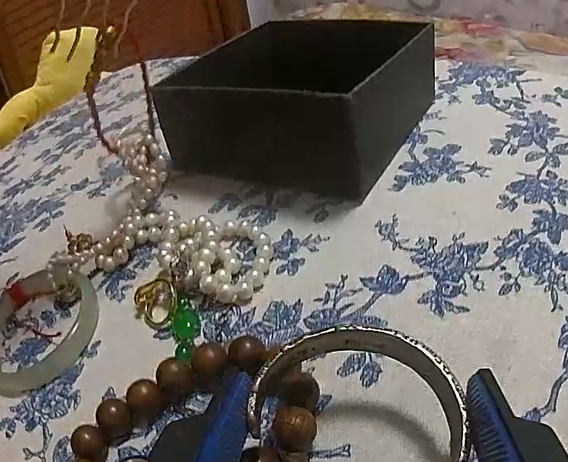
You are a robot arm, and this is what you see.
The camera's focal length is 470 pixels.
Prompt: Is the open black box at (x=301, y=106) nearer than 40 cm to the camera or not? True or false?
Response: true

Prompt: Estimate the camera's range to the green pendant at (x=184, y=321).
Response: 18.8 cm

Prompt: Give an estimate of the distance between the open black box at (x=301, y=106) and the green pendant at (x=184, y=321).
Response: 10.7 cm

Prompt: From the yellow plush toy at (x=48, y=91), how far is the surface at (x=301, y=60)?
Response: 49.9 cm

